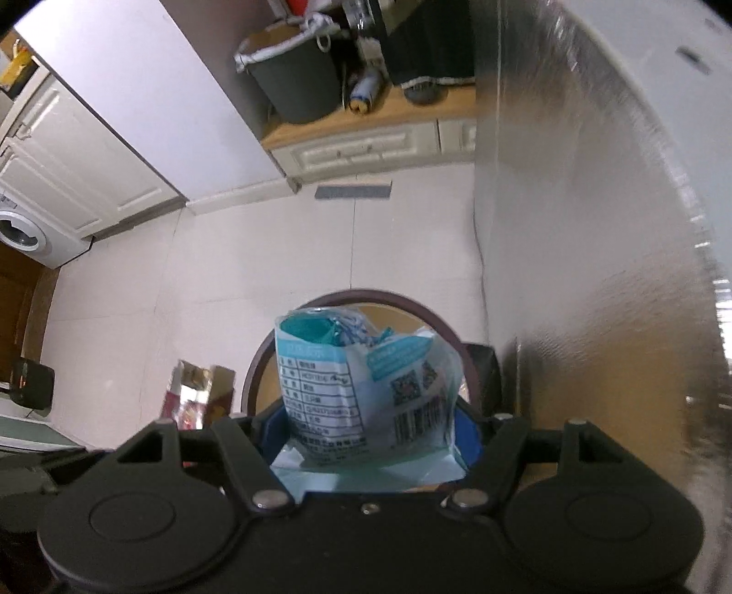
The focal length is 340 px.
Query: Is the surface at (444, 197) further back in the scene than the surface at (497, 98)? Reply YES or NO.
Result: YES
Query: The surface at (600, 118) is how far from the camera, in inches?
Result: Roughly 4.7 inches from the viewpoint.
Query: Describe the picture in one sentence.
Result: A black gripper holds a crumpled, printed plastic packet above a round bin-like container on a pale tiled floor, with white cabinets and a washing machine in the background.
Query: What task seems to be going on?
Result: The gripper seems to be dropping a used plastic packet into a round bin.
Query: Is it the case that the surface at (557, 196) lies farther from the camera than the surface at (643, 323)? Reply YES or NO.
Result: YES
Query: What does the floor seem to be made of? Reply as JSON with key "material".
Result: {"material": "tile"}
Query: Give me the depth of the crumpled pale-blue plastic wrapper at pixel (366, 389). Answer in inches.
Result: It's roughly 4.1 inches from the lens.
